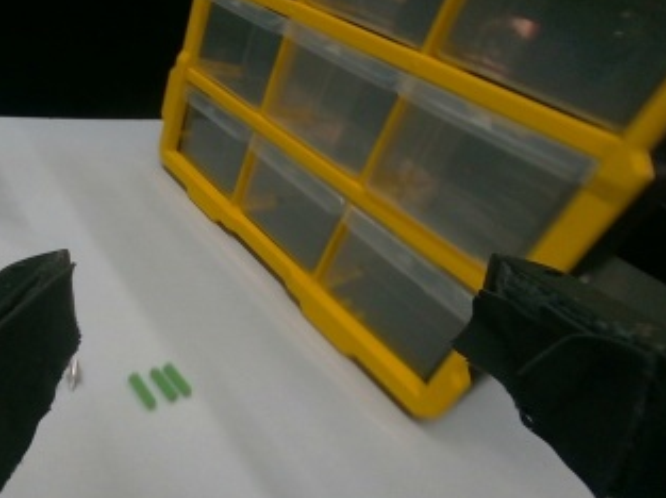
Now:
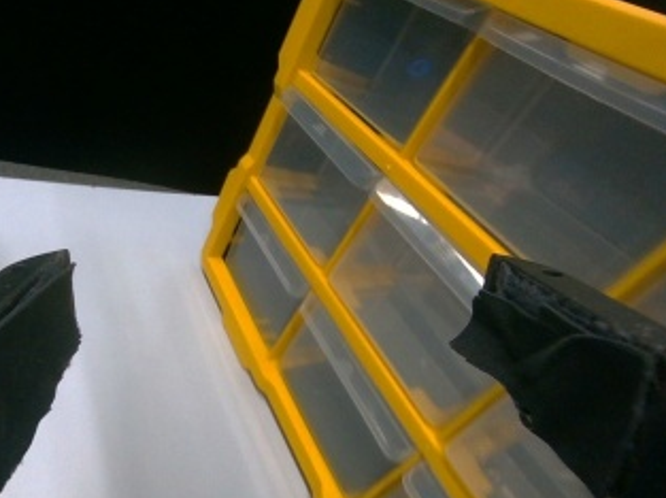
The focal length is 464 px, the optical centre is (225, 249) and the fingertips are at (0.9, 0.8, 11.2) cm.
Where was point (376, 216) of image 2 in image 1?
[292, 47]
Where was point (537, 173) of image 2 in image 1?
out of view
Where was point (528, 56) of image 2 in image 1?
out of view
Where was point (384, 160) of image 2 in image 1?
[286, 7]
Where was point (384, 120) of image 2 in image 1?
out of view
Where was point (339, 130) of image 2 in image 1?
[250, 0]
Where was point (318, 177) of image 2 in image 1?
[243, 65]
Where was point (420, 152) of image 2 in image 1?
out of view
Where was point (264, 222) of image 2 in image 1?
[207, 98]
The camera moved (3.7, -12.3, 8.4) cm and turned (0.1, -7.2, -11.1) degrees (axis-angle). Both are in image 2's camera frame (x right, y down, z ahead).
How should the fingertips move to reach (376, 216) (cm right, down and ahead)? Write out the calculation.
Same point in image 1: (292, 47)
Lens distortion: small
Without the rotation = (292, 47) rotated by (-0.1, 7.2, 11.1) degrees = (392, 64)
Disparity in y = 64 - 216 = -152 px
Pixels from centre = 64 - 249 = -185 px
Depth = (focal length * move down - pixels from centre * move ahead) / disparity = (464 * (-12.3) - (-185) * 8.4) / (-152) = (-5707.2 - (-1554)) / (-152) = -4153.2 / (-152) = 27.3 cm
Right of the camera = (x - centre x) * depth / focal length = (376 - 225) * 27.3 / 464 = 8.9 cm
Down from the camera = (y - centre y) * depth / focal length = (216 - 249) * 27.3 / 464 = -1.9 cm
From the fingertips = (right, down, depth) - fingertips = (8.9, -1.9, 27.3) - (0.9, 0.8, 11.2) = (8.0, -2.7, 16.1) cm
Is that point where the fingertips would close? no
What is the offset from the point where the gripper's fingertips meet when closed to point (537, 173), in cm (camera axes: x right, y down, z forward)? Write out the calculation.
Same point in image 1: out of view, so can't triangulate
Estimated depth: about 20.8 cm
Right of the camera = (x - centre x) * depth / focal length = (537 - 225) * 20.8 / 464 = 14.0 cm
Down from the camera = (y - centre y) * depth / focal length = (173 - 249) * 20.8 / 464 = -3.4 cm
From the fingertips = (right, down, depth) - fingertips = (14.0, -3.4, 20.8) - (0.9, 0.8, 11.2) = (13.1, -4.2, 9.6) cm
Is that point where the fingertips would close? no
